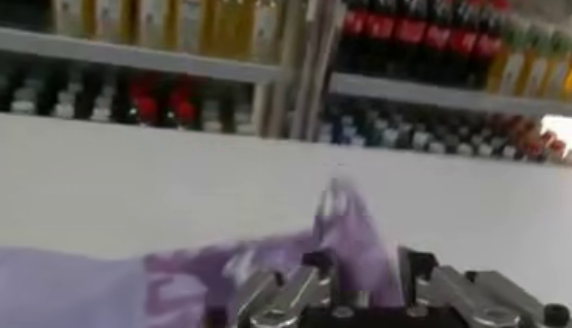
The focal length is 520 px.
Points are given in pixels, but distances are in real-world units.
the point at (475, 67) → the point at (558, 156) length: 364 mm.
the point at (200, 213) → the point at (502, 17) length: 1007 mm.
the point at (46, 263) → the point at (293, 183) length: 220 mm.
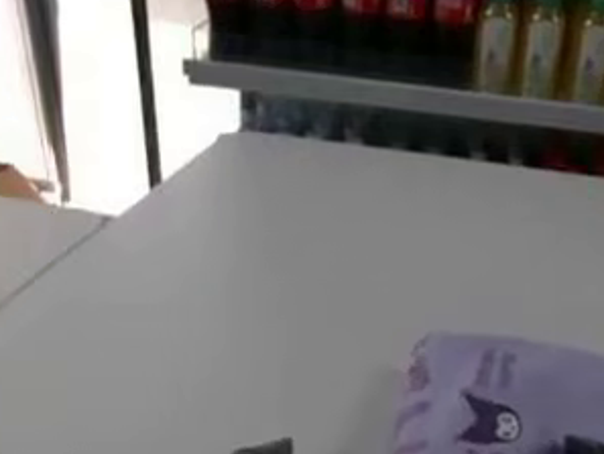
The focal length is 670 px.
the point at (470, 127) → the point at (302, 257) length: 972 mm.
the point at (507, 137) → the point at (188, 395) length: 1092 mm.
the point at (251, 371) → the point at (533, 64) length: 855 mm.
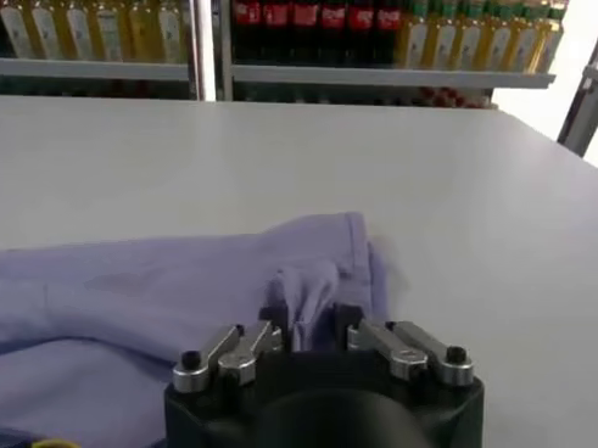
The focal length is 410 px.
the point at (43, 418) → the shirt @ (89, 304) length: 57 mm.
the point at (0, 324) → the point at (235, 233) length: 154 mm.
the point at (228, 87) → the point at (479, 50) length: 670 mm.
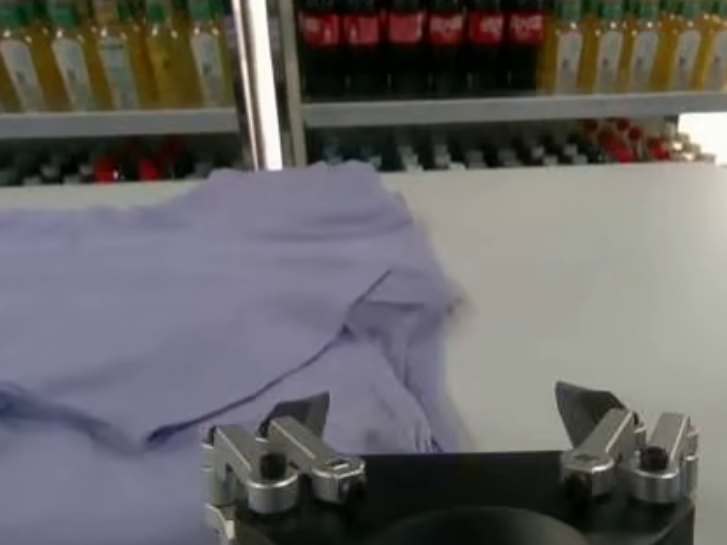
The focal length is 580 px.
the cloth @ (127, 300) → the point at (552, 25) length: 897 mm.
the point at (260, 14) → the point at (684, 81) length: 766 mm.
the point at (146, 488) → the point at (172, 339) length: 104 mm.
